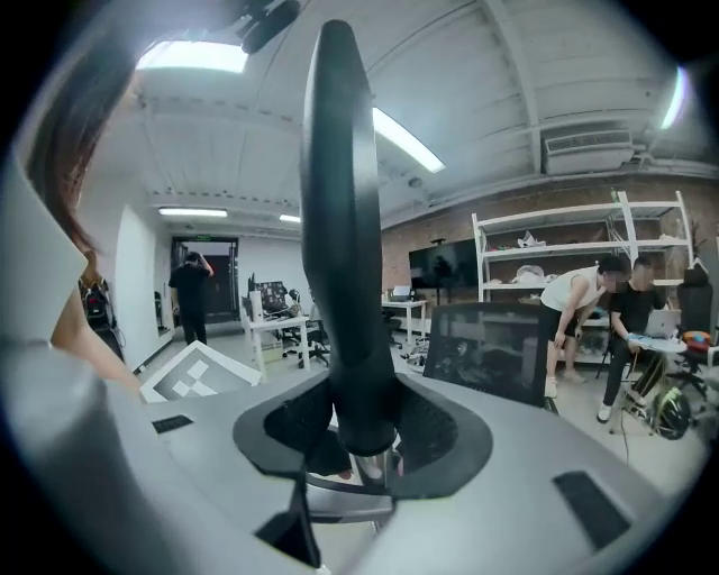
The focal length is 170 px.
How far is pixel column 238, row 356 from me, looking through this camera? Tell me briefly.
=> Depth: 2.7 m.
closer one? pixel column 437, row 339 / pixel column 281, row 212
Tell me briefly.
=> Closer: pixel column 437, row 339
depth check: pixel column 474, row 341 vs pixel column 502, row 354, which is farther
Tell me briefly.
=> Pixel column 474, row 341, by depth.
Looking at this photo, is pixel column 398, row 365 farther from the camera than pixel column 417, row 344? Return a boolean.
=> false
